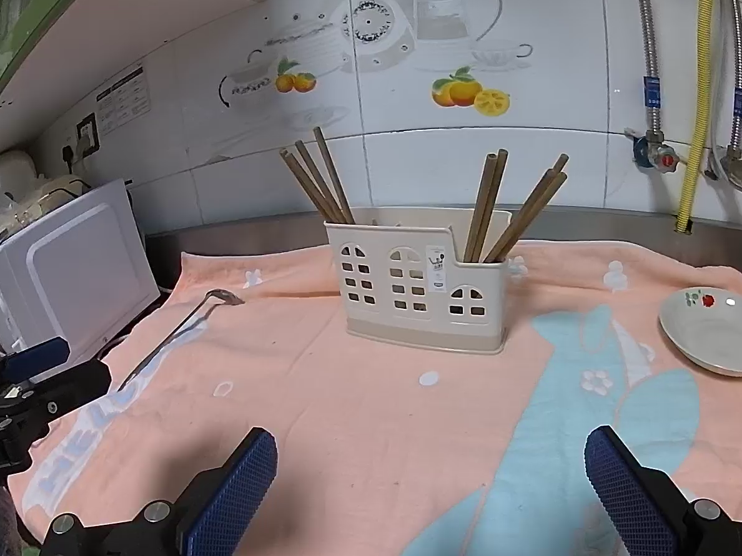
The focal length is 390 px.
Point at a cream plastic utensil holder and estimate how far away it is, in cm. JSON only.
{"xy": [406, 289], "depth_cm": 40.2}
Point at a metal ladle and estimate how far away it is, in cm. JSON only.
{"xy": [222, 294], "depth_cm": 52.3}
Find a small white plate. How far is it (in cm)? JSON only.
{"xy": [718, 328], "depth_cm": 39.6}
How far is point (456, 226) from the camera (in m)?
0.409
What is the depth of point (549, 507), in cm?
25.4
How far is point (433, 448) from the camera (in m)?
0.314
